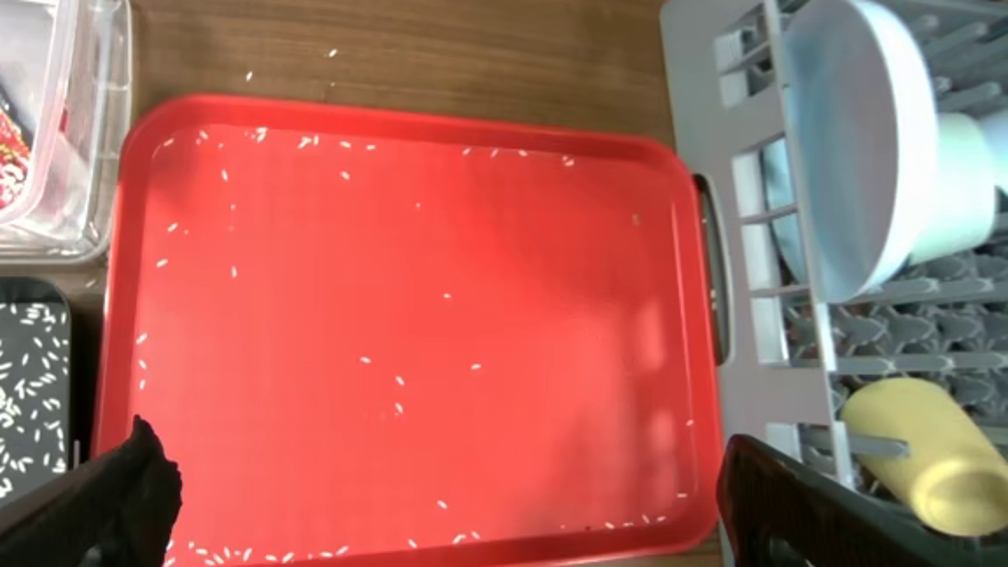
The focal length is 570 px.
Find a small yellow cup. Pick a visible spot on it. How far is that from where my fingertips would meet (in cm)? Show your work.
Where the fingertips would meet: pixel (444, 464), depth ≈ 9.5 cm
Small yellow cup: pixel (947, 480), depth ≈ 35.8 cm
Ahead = object depth − fingertip depth = 35.8 − 9.5 = 26.3 cm
Right of the fingertips ≈ 31.8 cm
Down from the fingertips ≈ 10.4 cm
Straight-line distance = √(ahead² + right² + down²) = √(26.3² + 31.8² + 10.4²) = 42.6 cm
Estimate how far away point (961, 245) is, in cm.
40.1
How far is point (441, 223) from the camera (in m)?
0.40
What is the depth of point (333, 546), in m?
0.34
